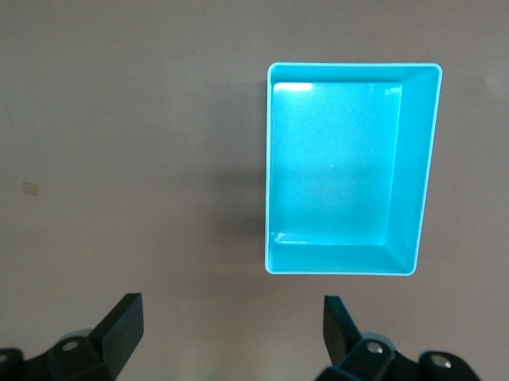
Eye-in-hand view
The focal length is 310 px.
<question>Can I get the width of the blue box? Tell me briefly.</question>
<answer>Best guess: 0.26 meters.</answer>
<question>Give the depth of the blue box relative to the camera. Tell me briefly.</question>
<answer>I'd say 0.53 meters.</answer>
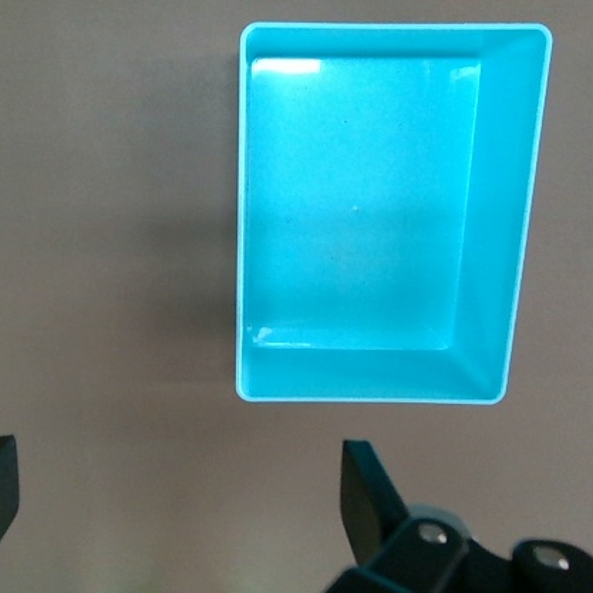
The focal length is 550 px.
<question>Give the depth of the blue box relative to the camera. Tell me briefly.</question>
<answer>I'd say 0.53 meters.</answer>
